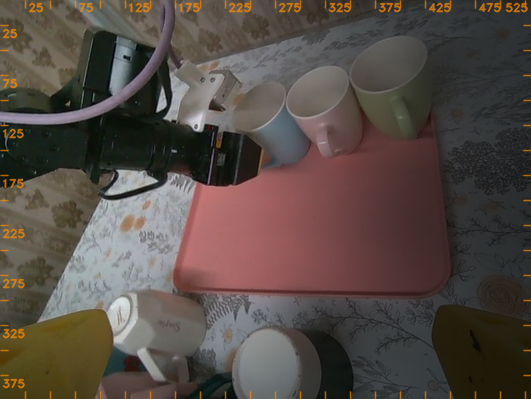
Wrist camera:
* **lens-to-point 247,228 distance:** 47.7 cm
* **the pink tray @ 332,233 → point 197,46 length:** 64.6 cm
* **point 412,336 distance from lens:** 31.4 cm
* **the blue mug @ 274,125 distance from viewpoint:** 41.0 cm
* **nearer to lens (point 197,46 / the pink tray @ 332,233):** the pink tray @ 332,233
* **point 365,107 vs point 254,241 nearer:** point 365,107
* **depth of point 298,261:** 41.0 cm
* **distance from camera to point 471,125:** 38.1 cm
